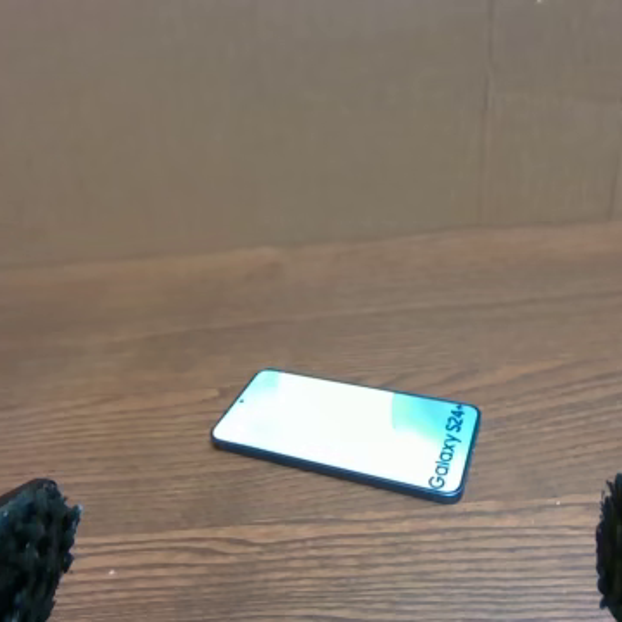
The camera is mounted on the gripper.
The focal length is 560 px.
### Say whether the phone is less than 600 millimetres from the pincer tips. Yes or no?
Yes

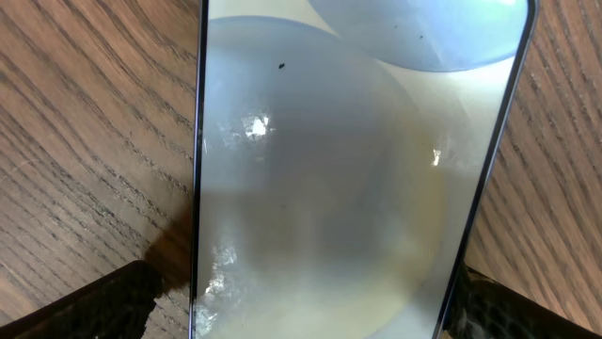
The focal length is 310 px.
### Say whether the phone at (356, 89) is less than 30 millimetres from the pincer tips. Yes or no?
No

